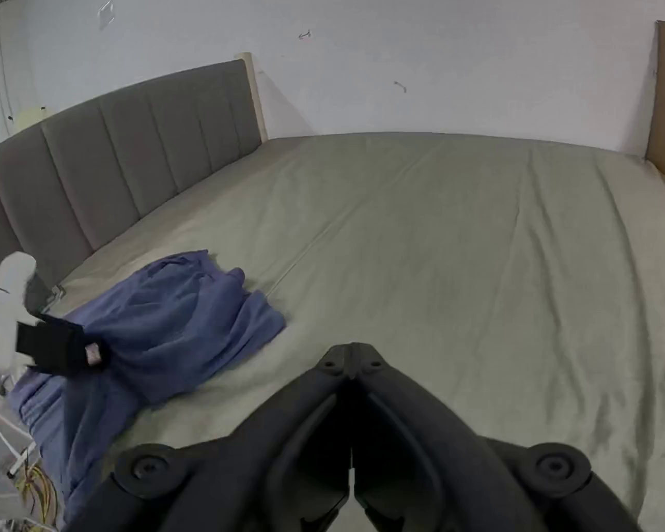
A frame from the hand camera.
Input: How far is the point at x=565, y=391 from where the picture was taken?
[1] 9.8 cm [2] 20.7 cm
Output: 2
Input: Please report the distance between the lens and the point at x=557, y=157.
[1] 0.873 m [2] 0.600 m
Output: 2
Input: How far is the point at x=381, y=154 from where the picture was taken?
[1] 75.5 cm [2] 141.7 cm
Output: 1
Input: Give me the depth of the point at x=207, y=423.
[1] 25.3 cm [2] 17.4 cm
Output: 1
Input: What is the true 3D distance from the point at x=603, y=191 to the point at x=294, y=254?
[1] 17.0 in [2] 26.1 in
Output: 2
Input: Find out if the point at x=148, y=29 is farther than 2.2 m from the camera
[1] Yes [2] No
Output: 2
